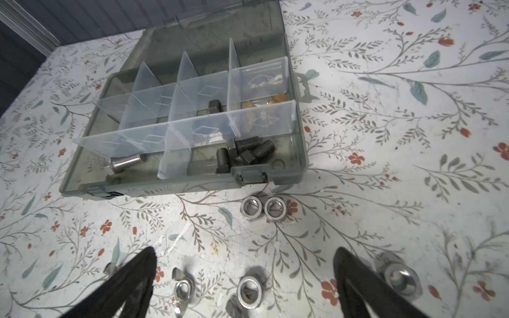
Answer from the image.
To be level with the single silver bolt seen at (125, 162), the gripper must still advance 0.17 meters.
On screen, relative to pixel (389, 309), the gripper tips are higher.
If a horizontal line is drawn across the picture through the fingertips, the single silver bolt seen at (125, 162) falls above it.
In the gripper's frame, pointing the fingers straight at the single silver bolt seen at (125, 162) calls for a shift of 0.17 meters left and 0.04 meters down.
